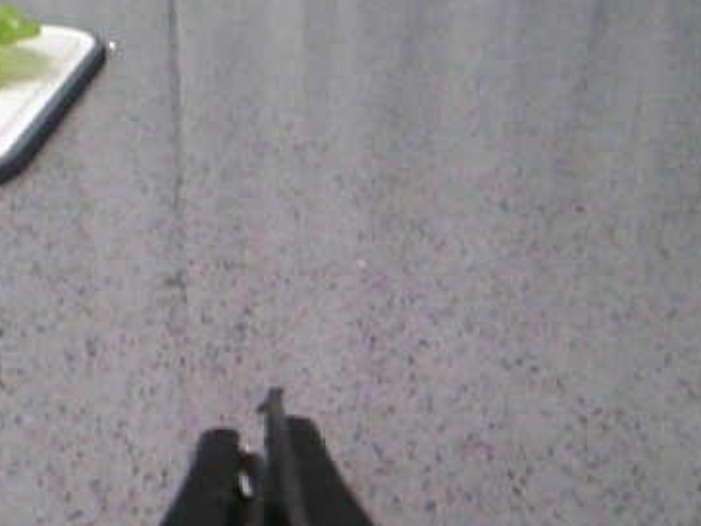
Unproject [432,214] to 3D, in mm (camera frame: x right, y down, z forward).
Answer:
(32, -19, 377)

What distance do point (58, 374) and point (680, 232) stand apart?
23.8cm

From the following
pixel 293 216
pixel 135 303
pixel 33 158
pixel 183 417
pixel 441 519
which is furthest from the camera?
pixel 33 158

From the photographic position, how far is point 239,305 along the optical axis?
1.009 ft

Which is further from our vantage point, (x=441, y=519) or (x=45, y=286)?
(x=45, y=286)

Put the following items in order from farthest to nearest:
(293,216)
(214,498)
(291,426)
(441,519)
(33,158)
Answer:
(33,158), (293,216), (441,519), (291,426), (214,498)

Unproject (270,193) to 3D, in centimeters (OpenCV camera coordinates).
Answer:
(-3.3, -2.8, 38.7)

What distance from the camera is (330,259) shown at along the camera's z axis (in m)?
0.339

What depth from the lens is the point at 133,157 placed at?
16.20 inches

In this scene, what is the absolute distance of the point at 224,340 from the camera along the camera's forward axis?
28.9 centimetres

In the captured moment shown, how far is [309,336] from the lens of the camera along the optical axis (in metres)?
0.294

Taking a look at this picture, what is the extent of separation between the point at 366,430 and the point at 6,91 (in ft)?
0.977

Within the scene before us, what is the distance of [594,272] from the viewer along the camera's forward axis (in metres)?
0.343

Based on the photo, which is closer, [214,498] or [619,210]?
[214,498]

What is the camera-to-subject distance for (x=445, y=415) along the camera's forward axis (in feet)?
0.868

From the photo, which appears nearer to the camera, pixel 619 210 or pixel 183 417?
pixel 183 417

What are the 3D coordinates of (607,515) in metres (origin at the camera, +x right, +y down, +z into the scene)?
(0.060, 0.059, 0.235)

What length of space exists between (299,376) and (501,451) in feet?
0.196

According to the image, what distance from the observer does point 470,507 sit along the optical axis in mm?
233

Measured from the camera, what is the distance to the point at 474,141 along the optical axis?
449 millimetres

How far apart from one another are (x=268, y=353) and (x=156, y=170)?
14.6 cm

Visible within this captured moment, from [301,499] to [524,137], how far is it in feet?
1.259

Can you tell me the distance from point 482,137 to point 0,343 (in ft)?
0.843
